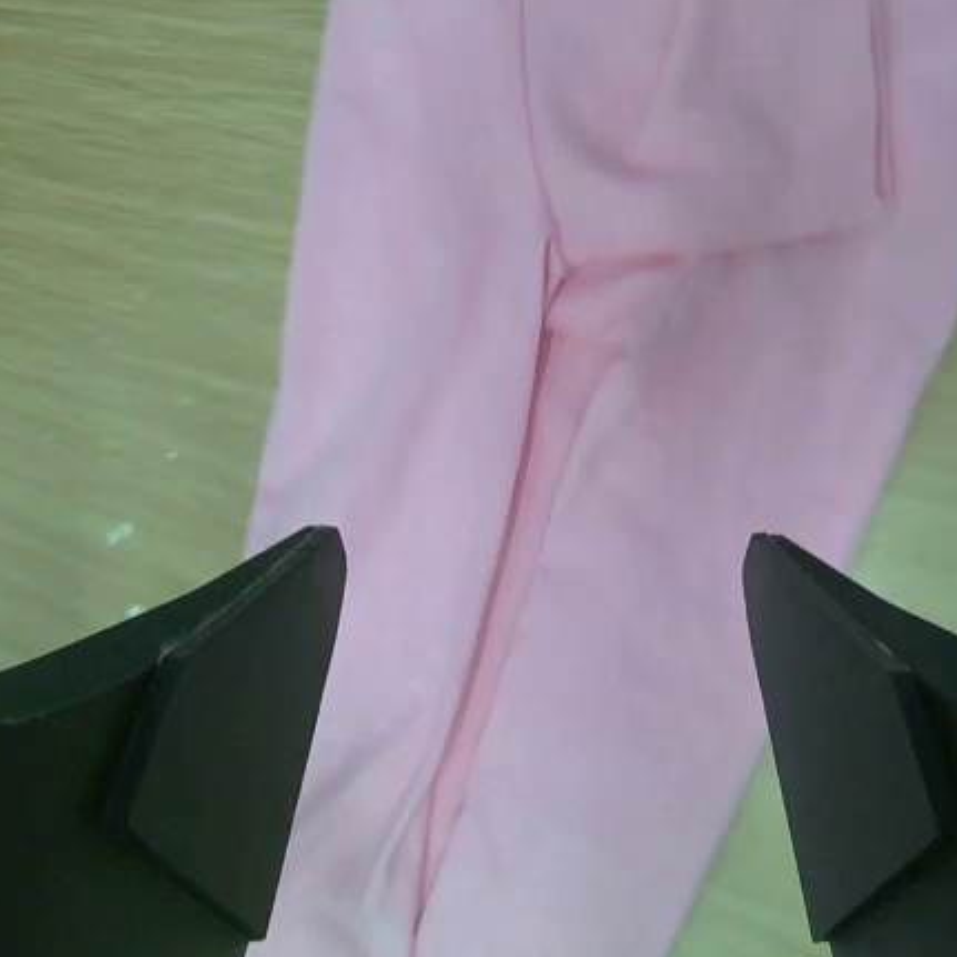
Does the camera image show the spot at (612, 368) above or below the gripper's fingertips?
above

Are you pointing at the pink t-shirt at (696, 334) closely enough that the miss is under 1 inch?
no

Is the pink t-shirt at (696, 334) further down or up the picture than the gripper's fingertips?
up

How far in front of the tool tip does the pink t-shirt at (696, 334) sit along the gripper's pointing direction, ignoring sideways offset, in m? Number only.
0.127

